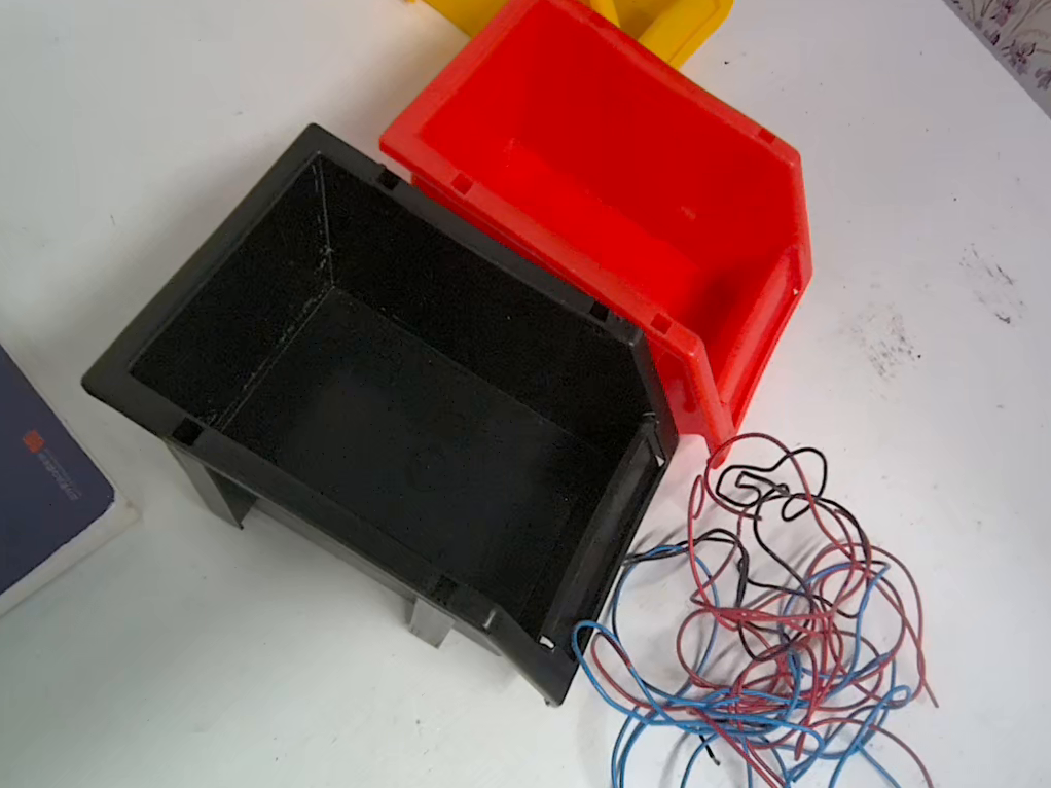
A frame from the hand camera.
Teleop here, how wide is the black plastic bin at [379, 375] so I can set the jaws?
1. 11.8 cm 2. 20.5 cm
1
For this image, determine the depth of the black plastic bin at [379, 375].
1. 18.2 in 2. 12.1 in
2
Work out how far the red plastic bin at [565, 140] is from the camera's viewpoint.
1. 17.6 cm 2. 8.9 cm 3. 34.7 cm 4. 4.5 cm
3
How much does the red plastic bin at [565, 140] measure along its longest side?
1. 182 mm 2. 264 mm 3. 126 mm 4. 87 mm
1
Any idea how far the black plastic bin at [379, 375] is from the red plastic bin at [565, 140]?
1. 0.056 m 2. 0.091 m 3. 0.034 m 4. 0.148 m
4
